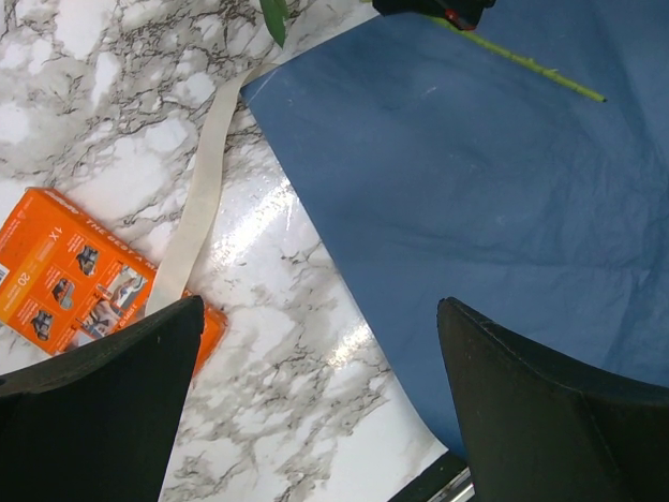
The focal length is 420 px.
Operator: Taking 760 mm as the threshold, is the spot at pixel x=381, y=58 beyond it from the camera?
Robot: no
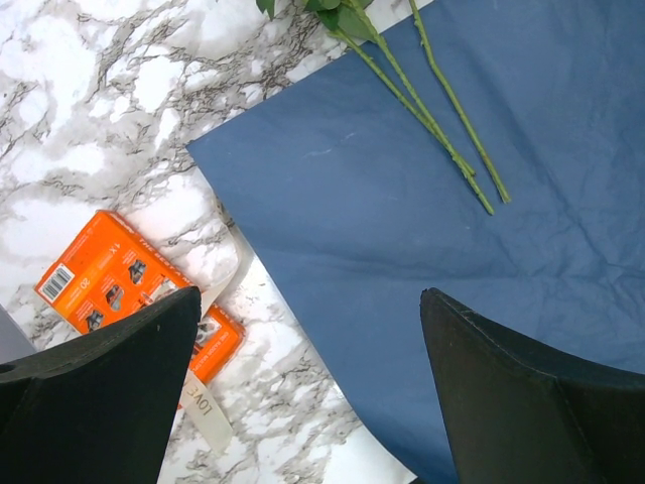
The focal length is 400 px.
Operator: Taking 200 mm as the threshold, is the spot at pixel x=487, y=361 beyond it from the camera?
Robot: no
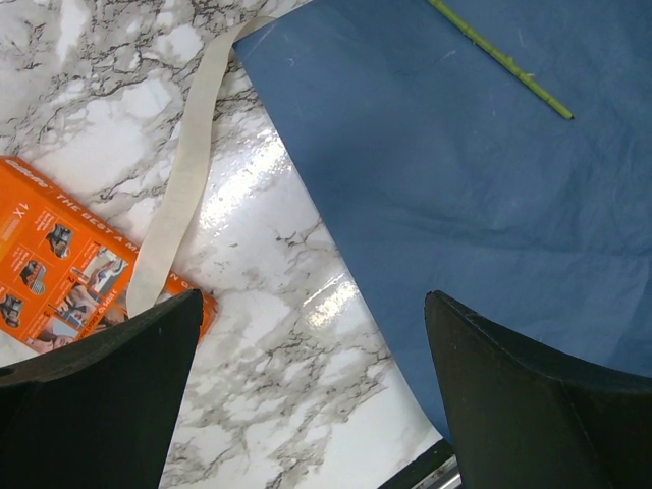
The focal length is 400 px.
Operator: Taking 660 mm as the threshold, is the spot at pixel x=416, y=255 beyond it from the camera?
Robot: no
